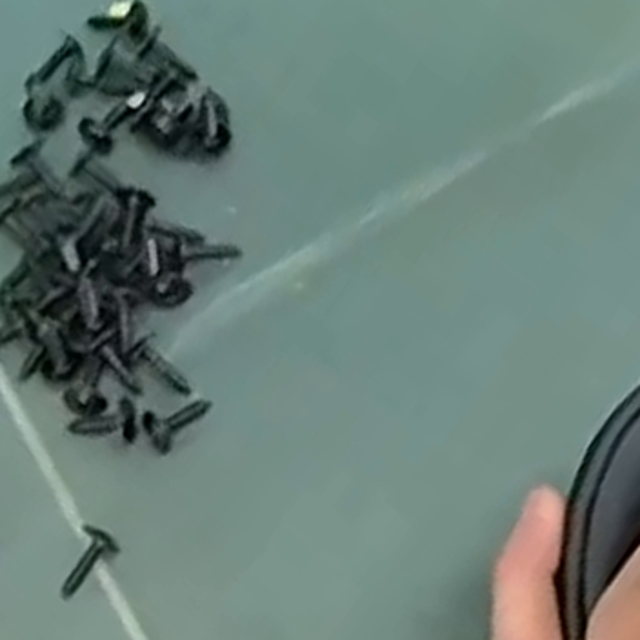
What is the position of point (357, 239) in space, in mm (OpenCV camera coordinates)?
(12, -25, 455)

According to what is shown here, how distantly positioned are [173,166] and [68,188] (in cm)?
3.4

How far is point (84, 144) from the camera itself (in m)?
0.458

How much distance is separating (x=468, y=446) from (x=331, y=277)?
6.7 centimetres

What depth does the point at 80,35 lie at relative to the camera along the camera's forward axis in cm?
48.1

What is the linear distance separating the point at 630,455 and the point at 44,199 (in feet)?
0.654

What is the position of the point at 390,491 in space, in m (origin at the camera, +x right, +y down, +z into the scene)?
(0.021, 0.051, 0.425)

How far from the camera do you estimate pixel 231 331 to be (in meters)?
0.434

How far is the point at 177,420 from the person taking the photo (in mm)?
418

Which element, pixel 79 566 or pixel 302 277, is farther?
pixel 302 277

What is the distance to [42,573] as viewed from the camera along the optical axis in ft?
1.325

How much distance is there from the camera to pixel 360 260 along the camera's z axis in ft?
1.476

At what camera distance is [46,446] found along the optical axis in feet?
1.378

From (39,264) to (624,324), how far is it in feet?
0.596

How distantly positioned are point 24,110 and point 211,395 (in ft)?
0.376

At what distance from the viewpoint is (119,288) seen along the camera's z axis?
0.434m

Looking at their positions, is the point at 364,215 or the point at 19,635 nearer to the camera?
the point at 19,635

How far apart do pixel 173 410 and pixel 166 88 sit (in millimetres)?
111

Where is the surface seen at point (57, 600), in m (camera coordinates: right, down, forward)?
(-0.074, 0.079, 0.401)

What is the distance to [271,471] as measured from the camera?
0.422 m
